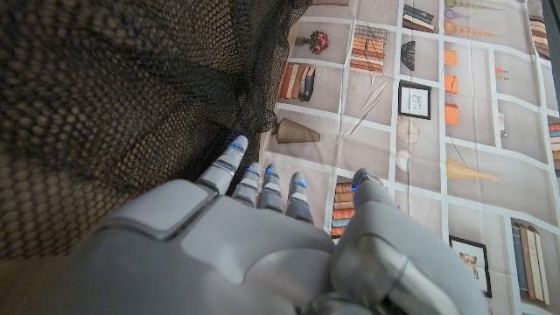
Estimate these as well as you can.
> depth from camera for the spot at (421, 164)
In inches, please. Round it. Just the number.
21
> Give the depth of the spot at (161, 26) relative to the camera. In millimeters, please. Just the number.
107
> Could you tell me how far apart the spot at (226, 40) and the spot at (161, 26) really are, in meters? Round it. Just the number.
0.08
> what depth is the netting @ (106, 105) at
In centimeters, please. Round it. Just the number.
9
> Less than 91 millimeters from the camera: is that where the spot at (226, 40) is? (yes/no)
no
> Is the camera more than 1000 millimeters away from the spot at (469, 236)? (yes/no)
no
